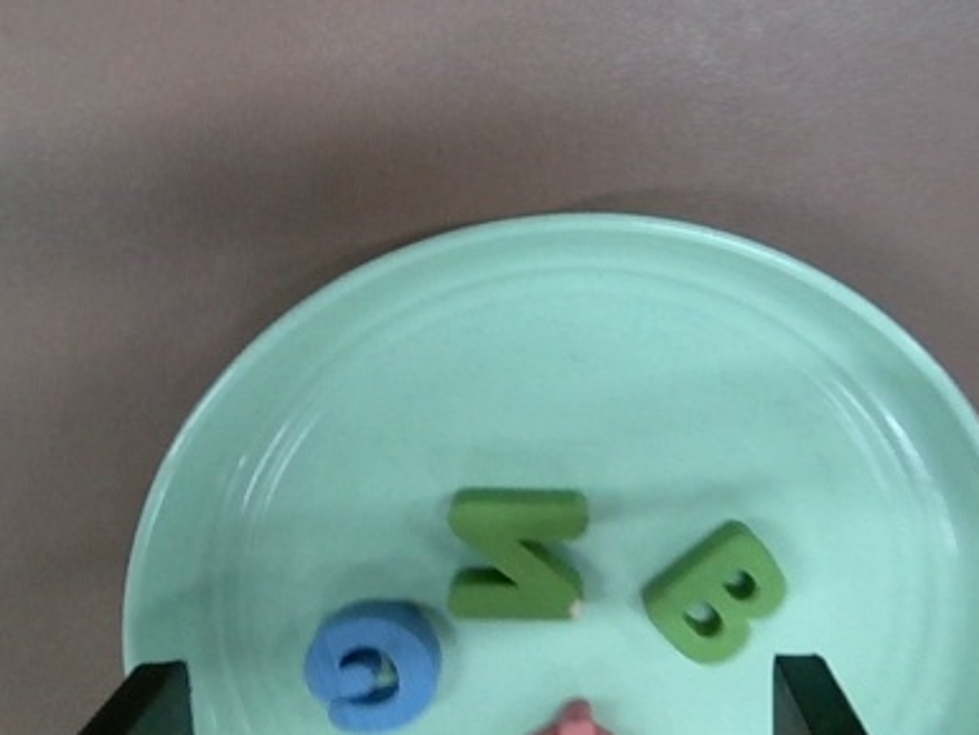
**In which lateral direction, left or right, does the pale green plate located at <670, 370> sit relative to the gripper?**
right

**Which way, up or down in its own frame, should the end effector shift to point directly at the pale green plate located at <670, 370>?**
up

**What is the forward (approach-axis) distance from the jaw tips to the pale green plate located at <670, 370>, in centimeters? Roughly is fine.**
6

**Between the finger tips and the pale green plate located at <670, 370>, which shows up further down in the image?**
the finger tips

